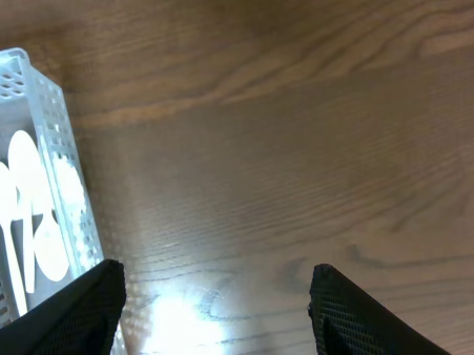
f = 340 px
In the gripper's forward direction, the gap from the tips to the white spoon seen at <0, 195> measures 9 inches.
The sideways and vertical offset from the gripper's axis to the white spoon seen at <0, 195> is 9 inches to the left and 4 inches down.
